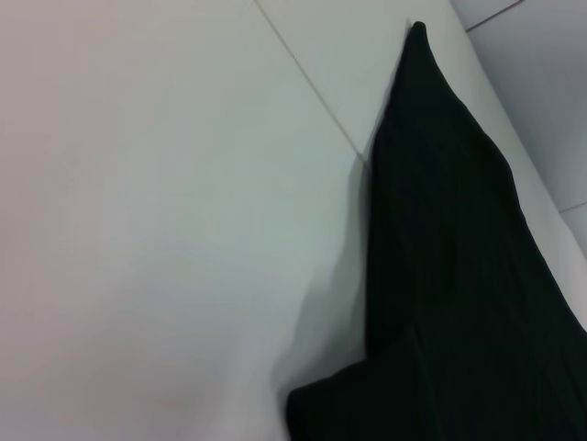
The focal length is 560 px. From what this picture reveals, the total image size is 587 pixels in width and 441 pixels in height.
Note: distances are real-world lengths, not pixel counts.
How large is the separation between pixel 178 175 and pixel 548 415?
0.40 metres

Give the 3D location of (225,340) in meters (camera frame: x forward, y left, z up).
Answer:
(0.189, 0.021, -0.039)

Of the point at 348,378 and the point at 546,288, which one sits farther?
the point at 546,288

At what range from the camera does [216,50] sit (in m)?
0.25

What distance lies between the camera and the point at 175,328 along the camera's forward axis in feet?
0.57

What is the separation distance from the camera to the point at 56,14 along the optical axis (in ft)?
0.59

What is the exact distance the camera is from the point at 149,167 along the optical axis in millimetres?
190

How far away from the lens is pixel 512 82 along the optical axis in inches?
34.69

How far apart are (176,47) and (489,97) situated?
2.280 ft

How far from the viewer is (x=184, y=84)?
0.734 feet

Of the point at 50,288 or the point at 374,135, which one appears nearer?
the point at 50,288

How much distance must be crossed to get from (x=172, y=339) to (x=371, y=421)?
0.333ft

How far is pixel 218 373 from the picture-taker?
181 mm

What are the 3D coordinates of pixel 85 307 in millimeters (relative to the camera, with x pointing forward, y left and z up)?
(151, 54, -22)

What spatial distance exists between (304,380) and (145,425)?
0.08 m

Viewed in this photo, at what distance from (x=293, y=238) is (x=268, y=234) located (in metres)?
0.02

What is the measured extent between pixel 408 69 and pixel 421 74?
32 millimetres

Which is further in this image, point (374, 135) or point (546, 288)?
point (546, 288)

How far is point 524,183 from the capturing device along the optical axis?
2.614ft

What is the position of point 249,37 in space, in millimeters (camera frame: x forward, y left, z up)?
(283, 19, 94)

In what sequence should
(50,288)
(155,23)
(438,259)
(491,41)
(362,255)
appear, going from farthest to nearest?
(491,41) → (438,259) → (362,255) → (155,23) → (50,288)

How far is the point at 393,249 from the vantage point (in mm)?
320

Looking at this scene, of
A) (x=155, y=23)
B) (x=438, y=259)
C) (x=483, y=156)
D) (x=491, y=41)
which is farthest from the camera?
(x=491, y=41)
